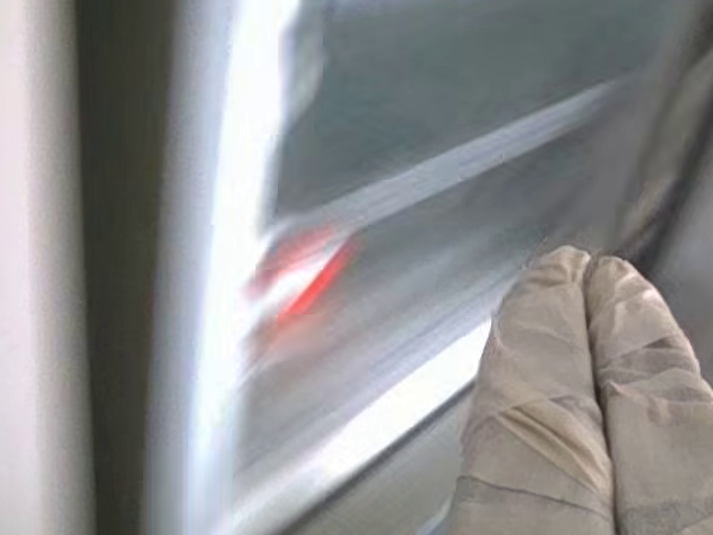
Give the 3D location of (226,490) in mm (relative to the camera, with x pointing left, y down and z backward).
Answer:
(71, 121, -509)

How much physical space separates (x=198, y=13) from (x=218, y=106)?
34 millimetres

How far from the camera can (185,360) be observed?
0.43 metres

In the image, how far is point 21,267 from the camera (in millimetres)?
338

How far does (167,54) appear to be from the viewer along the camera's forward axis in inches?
13.18

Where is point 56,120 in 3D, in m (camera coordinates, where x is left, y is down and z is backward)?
(0.095, -0.047, -0.318)

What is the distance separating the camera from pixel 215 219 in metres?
0.39

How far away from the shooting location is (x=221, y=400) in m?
0.46

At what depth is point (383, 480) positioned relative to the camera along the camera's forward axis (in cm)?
62.2

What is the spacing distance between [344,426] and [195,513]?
0.12 metres

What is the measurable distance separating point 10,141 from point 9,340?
3.14 inches

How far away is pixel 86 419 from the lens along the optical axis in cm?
40.8

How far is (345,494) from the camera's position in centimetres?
60.8

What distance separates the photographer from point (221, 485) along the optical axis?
0.50 metres

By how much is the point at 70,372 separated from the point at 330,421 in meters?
0.22

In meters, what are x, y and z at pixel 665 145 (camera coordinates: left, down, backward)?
(-0.270, -0.109, -0.794)
